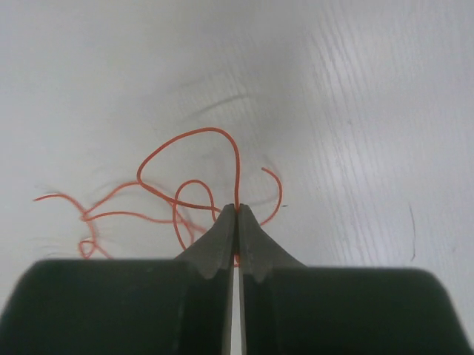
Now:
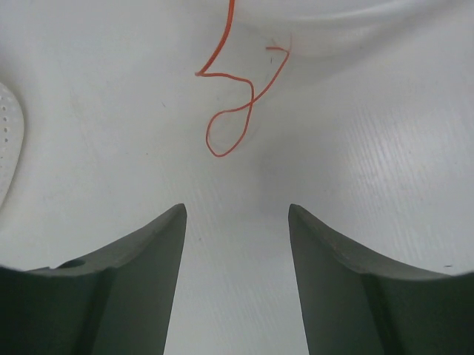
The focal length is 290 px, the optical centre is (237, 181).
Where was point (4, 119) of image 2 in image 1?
out of view
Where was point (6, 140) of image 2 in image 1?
out of view
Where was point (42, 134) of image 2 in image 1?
out of view
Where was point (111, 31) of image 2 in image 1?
out of view
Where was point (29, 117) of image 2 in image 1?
out of view
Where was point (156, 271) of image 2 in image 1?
on the gripper
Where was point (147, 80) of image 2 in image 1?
out of view
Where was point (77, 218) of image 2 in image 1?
out of view
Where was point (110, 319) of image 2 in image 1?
on the gripper
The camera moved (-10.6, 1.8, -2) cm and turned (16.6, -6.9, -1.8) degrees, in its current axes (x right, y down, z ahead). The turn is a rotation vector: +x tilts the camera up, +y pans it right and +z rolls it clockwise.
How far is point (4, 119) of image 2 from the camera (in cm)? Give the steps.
Same point in image 1: out of view, so can't triangulate
Depth ~ 30.3 cm
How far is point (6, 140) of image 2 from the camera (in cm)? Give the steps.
Same point in image 1: out of view, so can't triangulate
Depth ~ 30.9 cm
